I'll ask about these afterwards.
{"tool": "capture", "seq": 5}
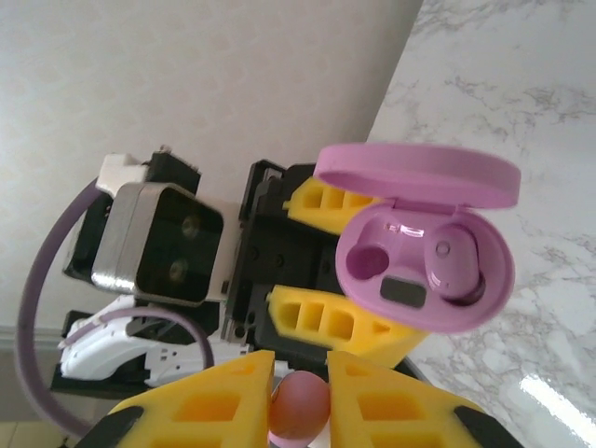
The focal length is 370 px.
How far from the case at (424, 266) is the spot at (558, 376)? 0.335 metres
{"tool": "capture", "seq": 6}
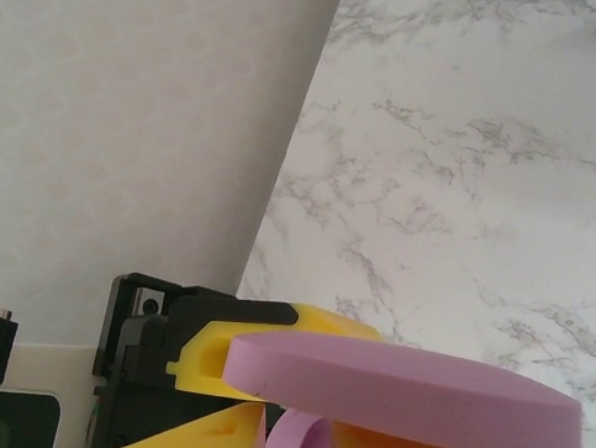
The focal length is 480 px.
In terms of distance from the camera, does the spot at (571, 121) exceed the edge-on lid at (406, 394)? Yes
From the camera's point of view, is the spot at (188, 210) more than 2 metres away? No
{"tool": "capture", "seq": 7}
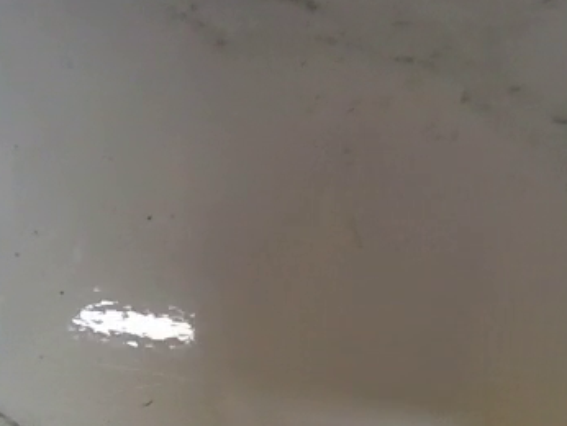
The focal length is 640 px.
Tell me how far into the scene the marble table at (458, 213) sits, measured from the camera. 0.075 metres
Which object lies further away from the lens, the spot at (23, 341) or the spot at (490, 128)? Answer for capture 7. The spot at (23, 341)
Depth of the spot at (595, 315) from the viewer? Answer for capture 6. 0.345 metres
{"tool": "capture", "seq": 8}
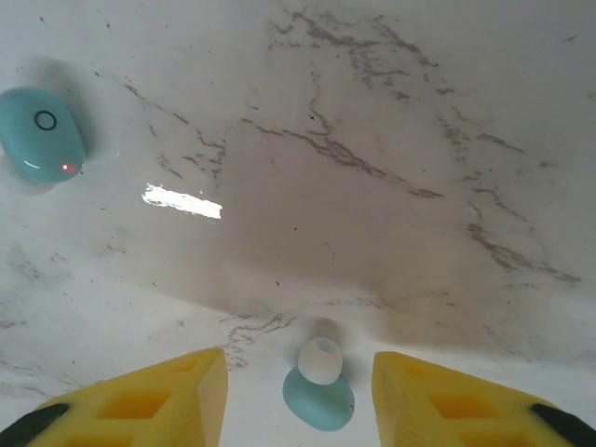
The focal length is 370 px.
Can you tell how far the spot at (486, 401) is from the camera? 0.066 metres
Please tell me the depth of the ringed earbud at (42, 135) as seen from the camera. 0.077 metres
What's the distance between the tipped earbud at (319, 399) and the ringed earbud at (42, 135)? 0.094 metres
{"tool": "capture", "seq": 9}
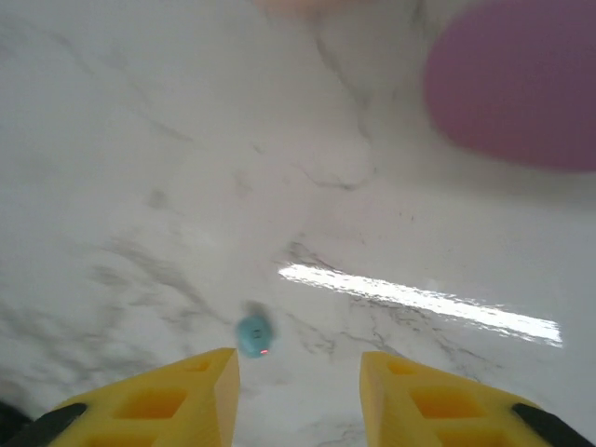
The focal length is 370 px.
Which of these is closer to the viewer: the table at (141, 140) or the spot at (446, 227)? The spot at (446, 227)
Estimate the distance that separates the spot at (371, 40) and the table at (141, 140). 0.125 metres
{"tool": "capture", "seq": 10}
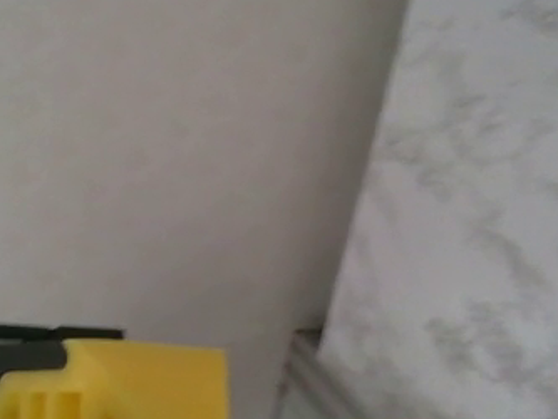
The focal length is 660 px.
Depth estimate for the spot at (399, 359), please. 0.599 metres
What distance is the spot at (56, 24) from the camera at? 0.594 metres
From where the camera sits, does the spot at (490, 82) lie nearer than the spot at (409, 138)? Yes
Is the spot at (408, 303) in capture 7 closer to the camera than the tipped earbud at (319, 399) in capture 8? Yes
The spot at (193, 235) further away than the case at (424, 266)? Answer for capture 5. Yes
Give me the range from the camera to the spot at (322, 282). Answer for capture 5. 0.180 metres
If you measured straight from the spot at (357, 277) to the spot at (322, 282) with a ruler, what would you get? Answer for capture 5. 0.051 metres
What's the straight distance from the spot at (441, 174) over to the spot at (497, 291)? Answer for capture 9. 0.048 metres
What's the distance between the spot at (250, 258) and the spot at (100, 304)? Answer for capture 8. 0.054 metres
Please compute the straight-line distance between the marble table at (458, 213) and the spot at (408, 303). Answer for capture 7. 0.014 metres
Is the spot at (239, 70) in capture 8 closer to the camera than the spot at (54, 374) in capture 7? Yes
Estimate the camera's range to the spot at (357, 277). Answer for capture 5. 0.131 metres
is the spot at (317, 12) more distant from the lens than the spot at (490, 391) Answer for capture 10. Yes
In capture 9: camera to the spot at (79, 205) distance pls 0.228 metres
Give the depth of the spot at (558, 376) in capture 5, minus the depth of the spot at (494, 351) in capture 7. 0.263 metres
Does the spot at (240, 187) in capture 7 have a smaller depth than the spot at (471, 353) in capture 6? Yes
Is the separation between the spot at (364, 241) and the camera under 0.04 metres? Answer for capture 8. No
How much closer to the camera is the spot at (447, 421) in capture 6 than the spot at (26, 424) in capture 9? 0.322 metres
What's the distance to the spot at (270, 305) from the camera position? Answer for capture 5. 0.155 metres
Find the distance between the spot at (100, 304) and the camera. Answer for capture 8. 0.113 metres
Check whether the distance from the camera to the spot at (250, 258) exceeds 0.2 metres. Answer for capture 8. No
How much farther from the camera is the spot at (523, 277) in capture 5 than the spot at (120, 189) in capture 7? 0.306 metres
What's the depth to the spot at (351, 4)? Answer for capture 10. 0.706 metres
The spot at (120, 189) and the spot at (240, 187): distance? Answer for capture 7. 0.016 metres
